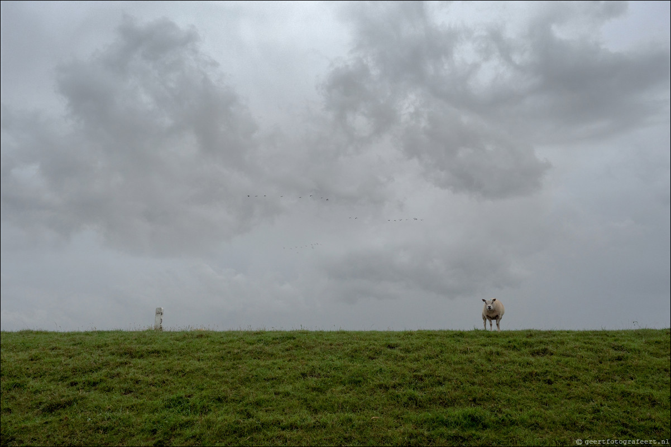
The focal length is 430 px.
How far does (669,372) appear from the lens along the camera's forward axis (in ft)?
55.4

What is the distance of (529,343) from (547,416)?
6.30m

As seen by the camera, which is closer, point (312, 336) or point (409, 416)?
point (409, 416)

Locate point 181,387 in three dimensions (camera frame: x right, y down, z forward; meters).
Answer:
(-5.86, 6.22, 16.16)

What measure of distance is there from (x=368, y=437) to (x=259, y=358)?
7.18 m

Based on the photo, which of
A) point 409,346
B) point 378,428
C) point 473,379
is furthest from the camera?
point 409,346

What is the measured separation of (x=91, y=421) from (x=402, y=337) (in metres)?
13.4

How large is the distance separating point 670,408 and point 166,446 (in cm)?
1660

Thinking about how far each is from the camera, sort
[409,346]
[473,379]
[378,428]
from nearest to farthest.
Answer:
1. [378,428]
2. [473,379]
3. [409,346]

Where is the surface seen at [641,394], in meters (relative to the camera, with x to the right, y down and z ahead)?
(10.84, 6.07, 15.09)

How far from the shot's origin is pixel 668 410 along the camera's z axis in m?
14.3

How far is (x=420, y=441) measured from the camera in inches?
504

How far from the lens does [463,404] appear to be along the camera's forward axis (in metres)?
14.6

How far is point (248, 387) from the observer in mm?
16016

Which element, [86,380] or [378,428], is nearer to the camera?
[378,428]

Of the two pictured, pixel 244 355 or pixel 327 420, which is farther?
pixel 244 355

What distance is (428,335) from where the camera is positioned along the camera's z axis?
2139 cm

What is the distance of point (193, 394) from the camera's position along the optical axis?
15602 millimetres

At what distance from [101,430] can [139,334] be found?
9.90 m

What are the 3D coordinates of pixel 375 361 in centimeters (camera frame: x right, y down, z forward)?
(167, 579, 1784)

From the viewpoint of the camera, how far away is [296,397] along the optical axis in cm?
1521

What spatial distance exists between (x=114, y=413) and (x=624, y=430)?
1664 cm

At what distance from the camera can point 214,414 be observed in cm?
1426
